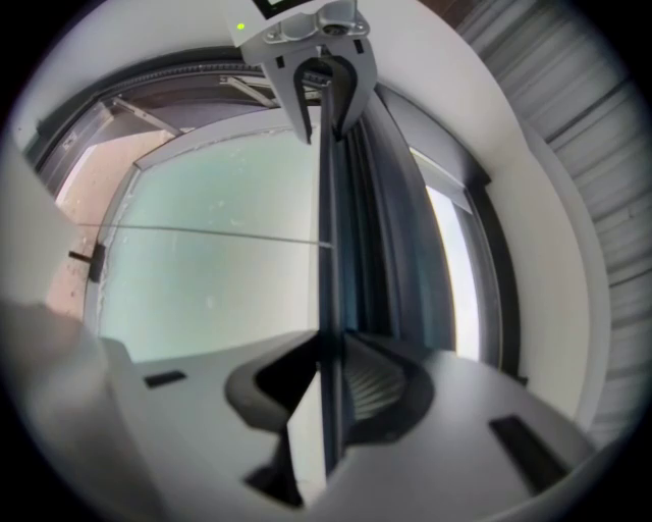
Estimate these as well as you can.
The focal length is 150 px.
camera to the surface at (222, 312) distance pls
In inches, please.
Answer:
approximately 7.8 in
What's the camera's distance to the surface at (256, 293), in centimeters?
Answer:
approximately 20.9 cm
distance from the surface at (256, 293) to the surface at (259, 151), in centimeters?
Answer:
approximately 31.8 cm
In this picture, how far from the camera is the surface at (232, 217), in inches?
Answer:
approximately 9.7 in
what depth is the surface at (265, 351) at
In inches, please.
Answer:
approximately 2.6 in
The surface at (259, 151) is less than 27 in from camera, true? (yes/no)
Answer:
yes
